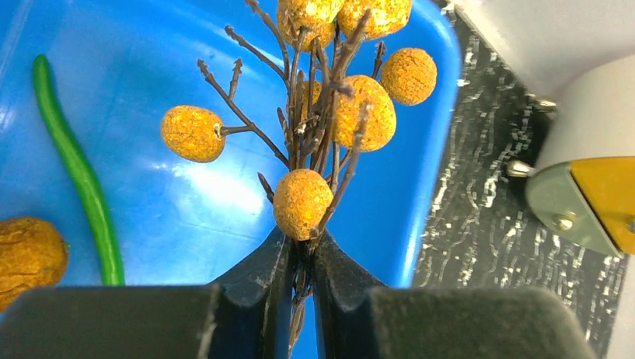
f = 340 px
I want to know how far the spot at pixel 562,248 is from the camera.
About 599 millimetres.
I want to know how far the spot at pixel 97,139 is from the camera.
About 234 millimetres.
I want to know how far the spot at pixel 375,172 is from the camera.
About 266 millimetres.
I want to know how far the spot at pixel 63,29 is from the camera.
About 222 millimetres.
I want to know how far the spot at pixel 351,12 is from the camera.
About 107 millimetres.
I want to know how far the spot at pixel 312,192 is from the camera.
About 102 millimetres.
